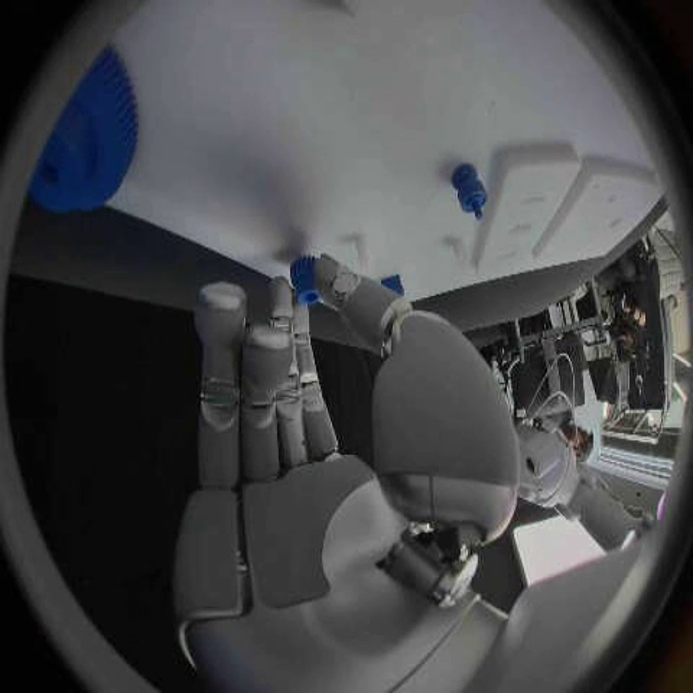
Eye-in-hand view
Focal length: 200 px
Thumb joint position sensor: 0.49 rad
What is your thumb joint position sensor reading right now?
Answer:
My thumb joint position sensor reads 0.49 rad.
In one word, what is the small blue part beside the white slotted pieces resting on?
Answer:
Table
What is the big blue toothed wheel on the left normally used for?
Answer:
Transmitting rotation between machine parts
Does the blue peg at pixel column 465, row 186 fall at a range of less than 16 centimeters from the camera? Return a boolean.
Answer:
true
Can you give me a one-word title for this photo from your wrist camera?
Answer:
Grasping
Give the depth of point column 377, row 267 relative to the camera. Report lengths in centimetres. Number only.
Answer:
15.8
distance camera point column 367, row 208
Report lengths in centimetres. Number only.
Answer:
9.6
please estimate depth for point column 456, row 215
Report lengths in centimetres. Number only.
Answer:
9.9
